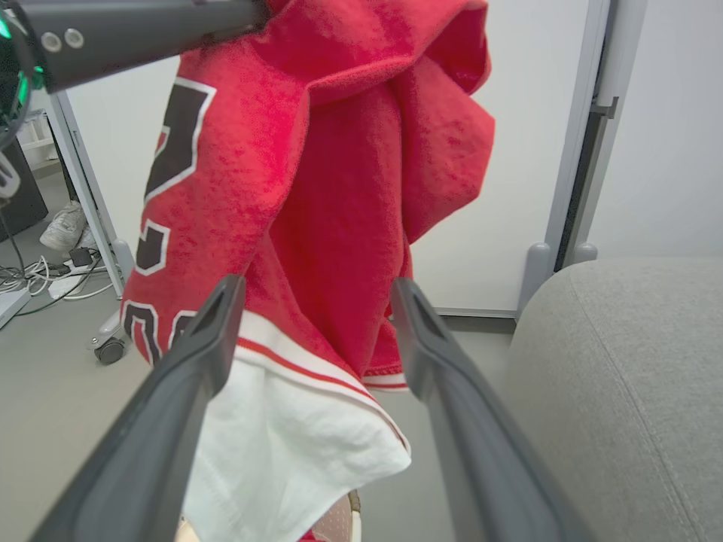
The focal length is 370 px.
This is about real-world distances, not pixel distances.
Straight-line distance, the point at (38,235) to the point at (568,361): 211.0 centimetres.
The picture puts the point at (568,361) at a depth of 37.5 centimetres.
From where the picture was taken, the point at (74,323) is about 94.8 centimetres away.
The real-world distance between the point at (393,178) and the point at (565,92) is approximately 60.9 centimetres.
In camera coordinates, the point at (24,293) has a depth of 106.0 centimetres.
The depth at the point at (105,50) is 9.4 centimetres.
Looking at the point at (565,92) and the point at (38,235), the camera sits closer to the point at (565,92).
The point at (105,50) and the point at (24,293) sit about 141.5 centimetres from each other.
